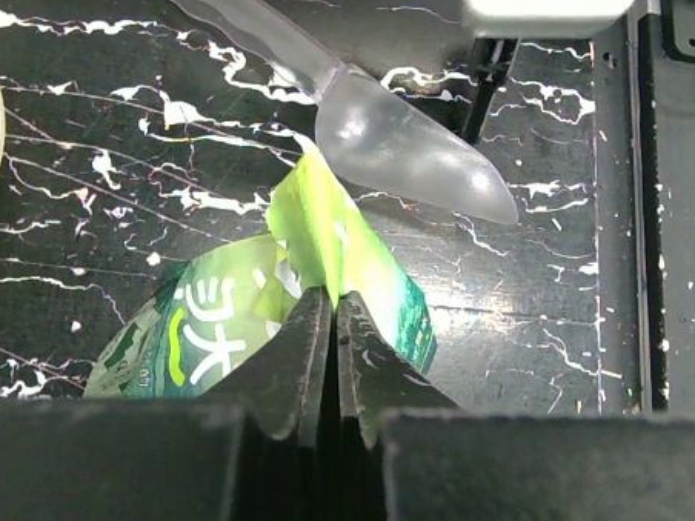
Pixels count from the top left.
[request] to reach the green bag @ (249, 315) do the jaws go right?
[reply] no
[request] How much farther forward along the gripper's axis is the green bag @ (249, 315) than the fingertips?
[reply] 1.3 cm in the pointing direction.
